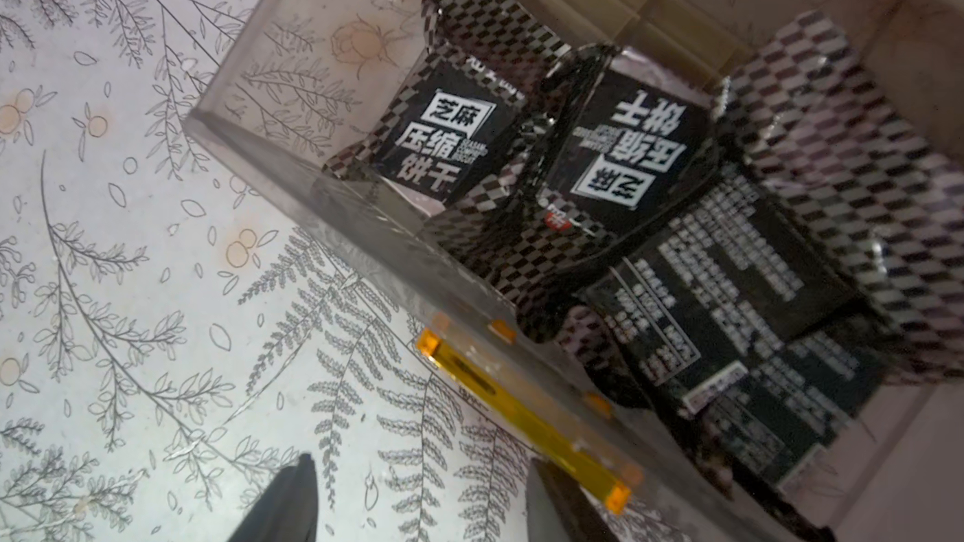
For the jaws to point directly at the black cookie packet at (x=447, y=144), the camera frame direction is up.
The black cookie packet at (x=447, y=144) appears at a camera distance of thirteen centimetres.
